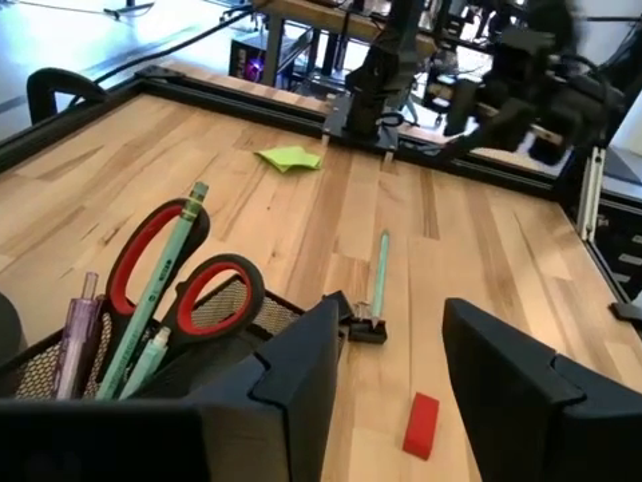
How much do I need to move up or down, in my own frame, to center the gripper on the scissors? (Unit: cm)
5.8 down
Could you estimate how far the organizer near column 20, row 375 is from the fingertips of the gripper? (Unit: cm)
19.6
Under 7 cm from my fingertips to the light-green pen near column 151, row 295? True or false?
false
Give the straight-line distance between the purple pen near column 82, row 315 and the tool tip. (Unit: cm)
16.9
Find the distance between the scissors and the camera. (Unit: cm)
21.1
what's the side-to-side gap from the fingers to the scissors
(Unit: cm)
9.1 to the left
